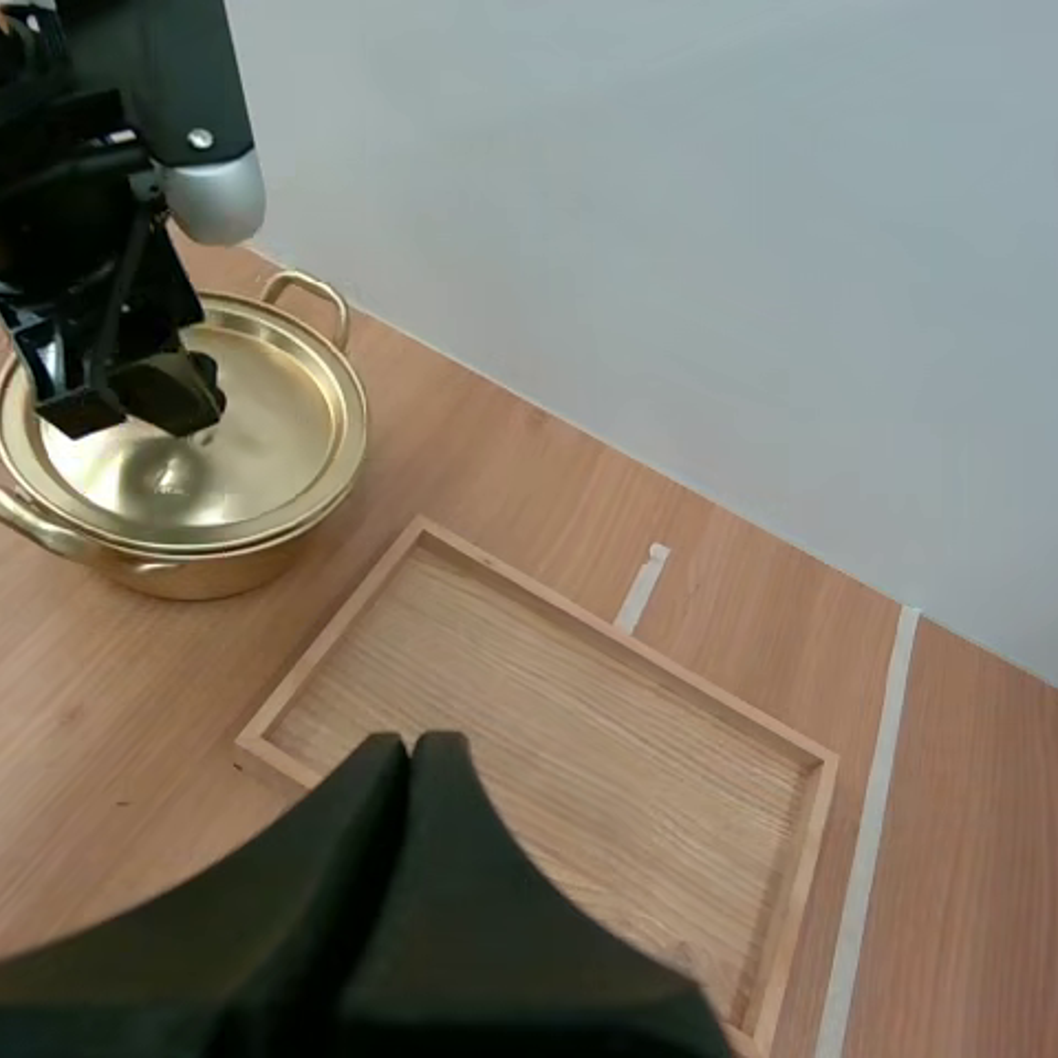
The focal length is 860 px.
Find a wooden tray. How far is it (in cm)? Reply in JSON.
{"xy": [666, 803], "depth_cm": 42.0}
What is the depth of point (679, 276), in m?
0.467
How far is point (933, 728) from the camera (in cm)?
49.8
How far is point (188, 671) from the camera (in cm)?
40.8
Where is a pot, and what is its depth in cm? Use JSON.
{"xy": [201, 516], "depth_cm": 38.1}
